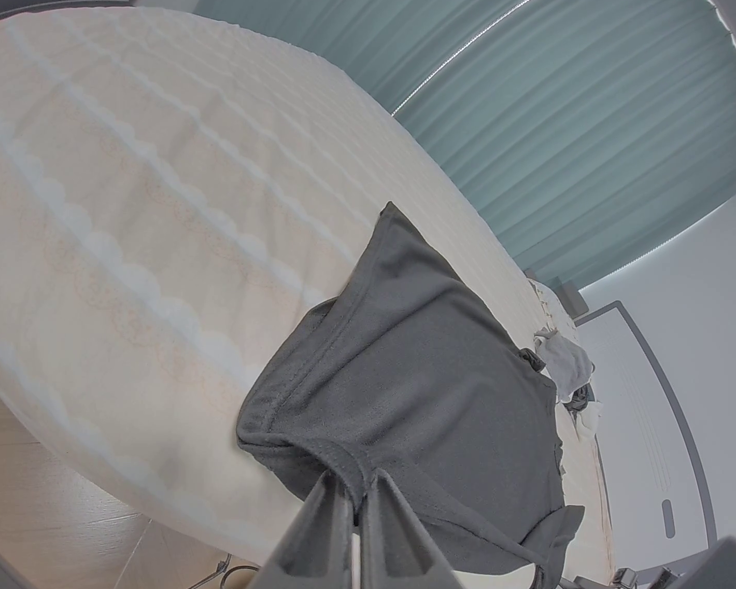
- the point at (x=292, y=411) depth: 5.2 in
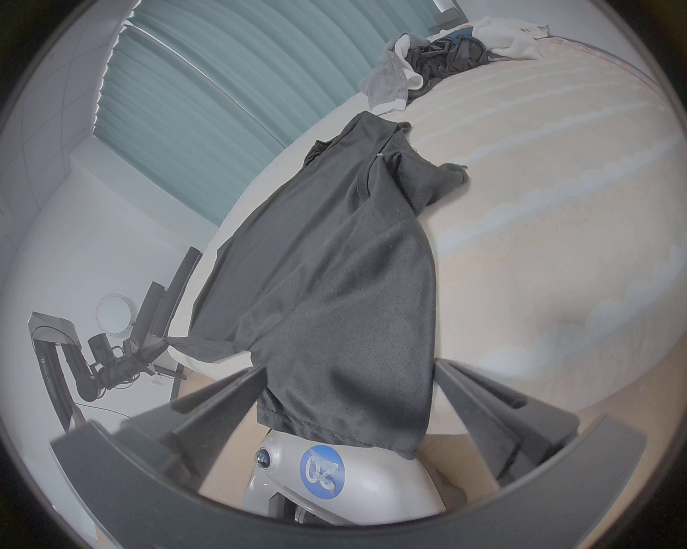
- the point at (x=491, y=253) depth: 3.4 in
